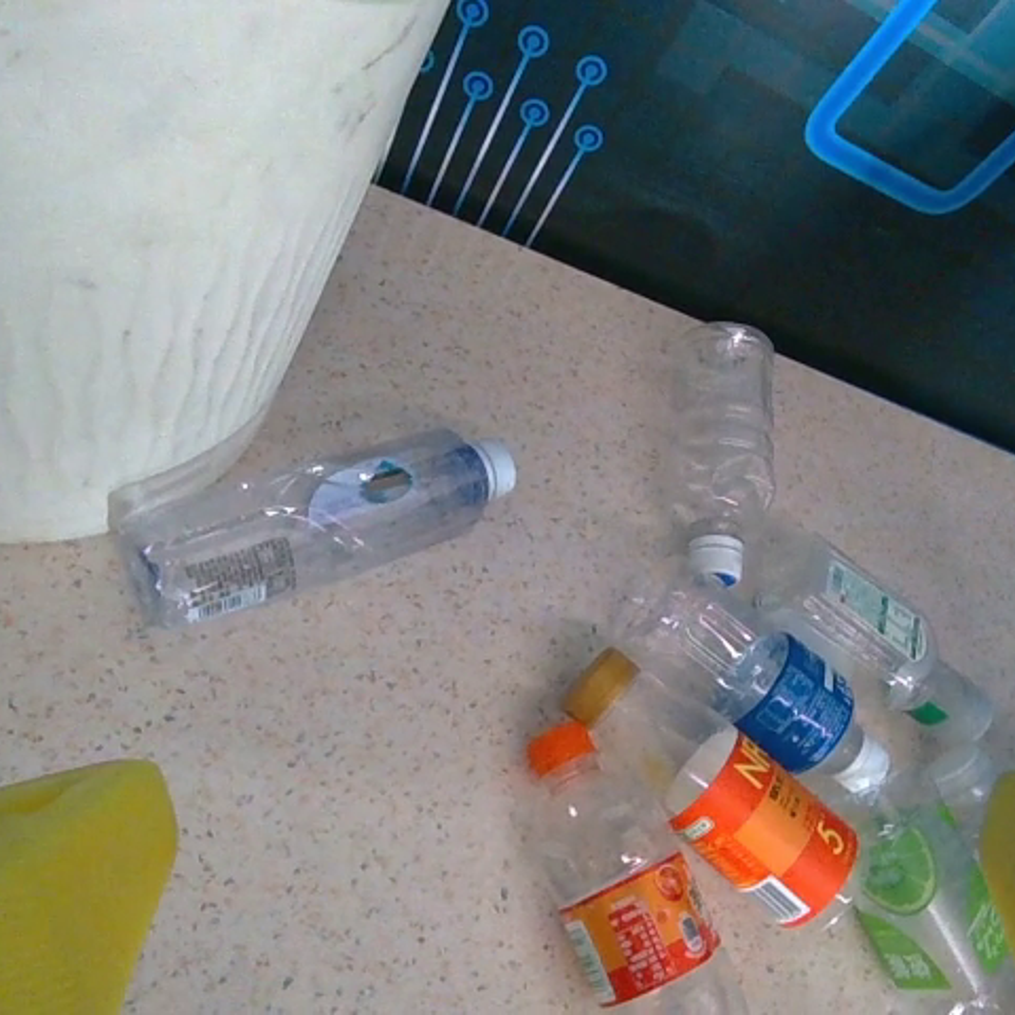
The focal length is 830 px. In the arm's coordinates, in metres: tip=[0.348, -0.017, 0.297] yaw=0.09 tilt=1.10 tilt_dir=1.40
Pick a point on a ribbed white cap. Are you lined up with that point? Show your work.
Ribbed white cap: pixel (713, 555)
Spot straight below the gripper: (231, 953)
Gap right in the image ≈ 0.211 m
Gap up in the image ≈ 0.207 m
Image right, in the arm's axes = (cos(yaw), sin(yaw)) = (cos(0.09), sin(0.09)) = (0.996, 0.090)
Image up, in the arm's axes = (-sin(yaw), cos(yaw)) = (-0.090, 0.996)
Move = gap right × image right + gap up × image up = 0.211 × (0.996, 0.090) + 0.207 × (-0.090, 0.996) = (0.192, 0.225) m
Target = tip + move = (0.348, -0.017) + (0.192, 0.225) = (0.540, 0.208) m
Distance to move = √(0.192² + 0.225²) = 0.296 m
Lined up (within 0.02 m)? 0.296 ≥ 0.02, so no
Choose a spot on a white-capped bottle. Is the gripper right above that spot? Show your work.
White-capped bottle: pixel (722, 449)
Spot straight below the gripper: (231, 953)
Gap right in the image ≈ 0.207 m
Gap up in the image ≈ 0.265 m
Image right, in the arm's axes = (cos(yaw), sin(yaw)) = (cos(0.09), sin(0.09)) = (0.996, 0.090)
Image up, in the arm's axes = (-sin(yaw), cos(yaw)) = (-0.090, 0.996)
Move = gap right × image right + gap up × image up = 0.207 × (0.996, 0.090) + 0.265 × (-0.090, 0.996) = (0.182, 0.283) m
Target = tip + move = (0.348, -0.017) + (0.182, 0.283) = (0.530, 0.266) m
Distance to move = √(0.182² + 0.283²) = 0.336 m
Lined up (within 0.02 m)? 0.336 ≥ 0.02, so no
